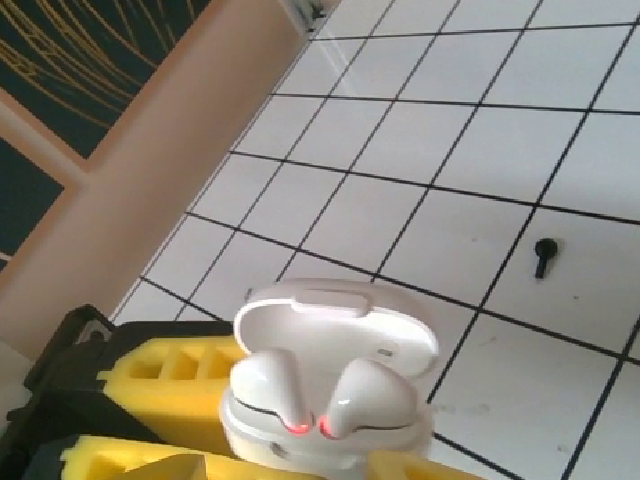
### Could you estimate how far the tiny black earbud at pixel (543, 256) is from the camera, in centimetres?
41.7

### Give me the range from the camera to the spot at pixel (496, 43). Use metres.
0.588

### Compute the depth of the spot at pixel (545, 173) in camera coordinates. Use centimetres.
46.8

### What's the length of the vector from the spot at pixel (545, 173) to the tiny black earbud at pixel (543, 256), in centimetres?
8.6

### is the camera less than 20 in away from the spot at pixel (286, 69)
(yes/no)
No

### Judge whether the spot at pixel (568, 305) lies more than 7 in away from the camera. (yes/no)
Yes

